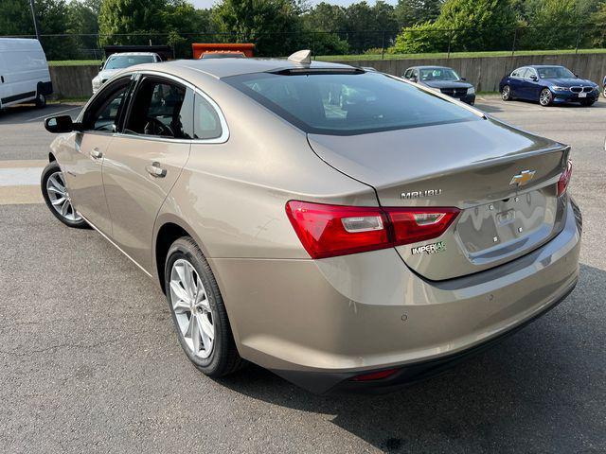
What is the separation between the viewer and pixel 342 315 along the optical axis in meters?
1.92

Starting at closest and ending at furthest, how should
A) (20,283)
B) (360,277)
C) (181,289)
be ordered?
1. (360,277)
2. (181,289)
3. (20,283)

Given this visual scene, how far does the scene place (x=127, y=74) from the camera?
3.57m

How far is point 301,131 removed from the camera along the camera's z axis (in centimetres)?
230

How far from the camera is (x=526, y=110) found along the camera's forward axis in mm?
17906

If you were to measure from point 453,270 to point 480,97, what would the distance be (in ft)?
76.1

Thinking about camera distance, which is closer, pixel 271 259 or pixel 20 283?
pixel 271 259

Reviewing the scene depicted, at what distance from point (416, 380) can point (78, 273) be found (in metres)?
3.17

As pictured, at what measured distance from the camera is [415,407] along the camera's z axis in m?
2.53

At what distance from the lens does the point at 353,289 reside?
1.90 meters

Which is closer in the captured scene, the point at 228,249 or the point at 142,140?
the point at 228,249

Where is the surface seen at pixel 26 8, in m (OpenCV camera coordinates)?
(-30.37, -23.93, 55.09)

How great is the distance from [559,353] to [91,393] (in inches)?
104

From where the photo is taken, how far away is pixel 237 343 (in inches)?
93.4

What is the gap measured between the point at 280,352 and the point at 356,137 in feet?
3.36

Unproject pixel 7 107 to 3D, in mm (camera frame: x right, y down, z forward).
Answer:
(-10482, -4243, 17797)

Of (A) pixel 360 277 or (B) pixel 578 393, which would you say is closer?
(A) pixel 360 277

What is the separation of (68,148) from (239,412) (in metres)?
2.98

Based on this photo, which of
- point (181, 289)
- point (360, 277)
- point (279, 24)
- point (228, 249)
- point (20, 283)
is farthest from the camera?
point (279, 24)

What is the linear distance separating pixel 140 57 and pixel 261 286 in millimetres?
17743

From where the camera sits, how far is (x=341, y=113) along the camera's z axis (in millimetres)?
2695

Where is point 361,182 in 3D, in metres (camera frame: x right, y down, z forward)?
(0.22, -0.17, 1.94)

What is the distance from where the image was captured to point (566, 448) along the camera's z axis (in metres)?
2.22
